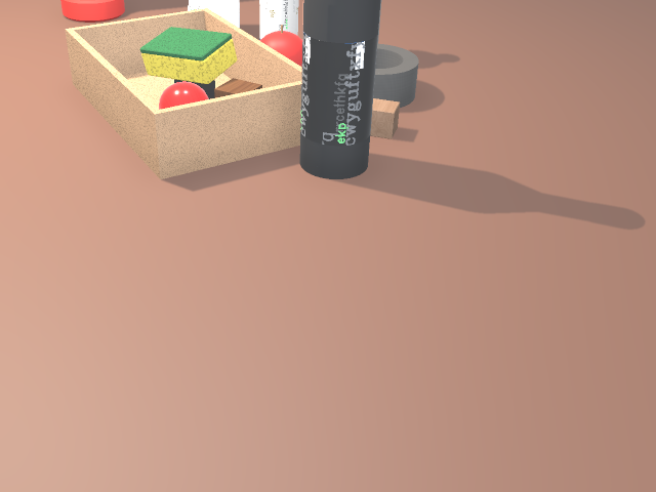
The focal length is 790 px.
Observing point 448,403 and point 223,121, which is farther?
point 223,121

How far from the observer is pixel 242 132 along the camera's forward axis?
858 millimetres

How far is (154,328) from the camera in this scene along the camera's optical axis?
2.053ft

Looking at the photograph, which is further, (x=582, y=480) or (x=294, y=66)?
(x=294, y=66)

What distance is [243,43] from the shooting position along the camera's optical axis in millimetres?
1005

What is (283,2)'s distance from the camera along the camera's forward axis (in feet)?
3.682

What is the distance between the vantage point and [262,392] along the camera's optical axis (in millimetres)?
572

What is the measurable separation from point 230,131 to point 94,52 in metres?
0.217

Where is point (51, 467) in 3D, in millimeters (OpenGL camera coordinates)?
(-179, -144, -505)

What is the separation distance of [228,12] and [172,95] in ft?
0.950

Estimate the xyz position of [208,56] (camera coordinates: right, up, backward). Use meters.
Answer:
(-0.141, 0.224, -0.927)

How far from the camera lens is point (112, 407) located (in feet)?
1.811

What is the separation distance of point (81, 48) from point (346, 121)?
1.214 ft

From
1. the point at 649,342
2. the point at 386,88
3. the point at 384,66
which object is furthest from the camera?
the point at 384,66

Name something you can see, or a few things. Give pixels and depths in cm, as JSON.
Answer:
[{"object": "cube", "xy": [384, 118], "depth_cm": 92.1}, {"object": "sponge", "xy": [189, 54], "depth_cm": 92.4}]

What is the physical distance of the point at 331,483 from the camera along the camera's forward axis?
0.505 m

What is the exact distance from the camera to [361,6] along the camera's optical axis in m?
0.748

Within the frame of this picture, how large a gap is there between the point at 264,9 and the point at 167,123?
40.3 centimetres
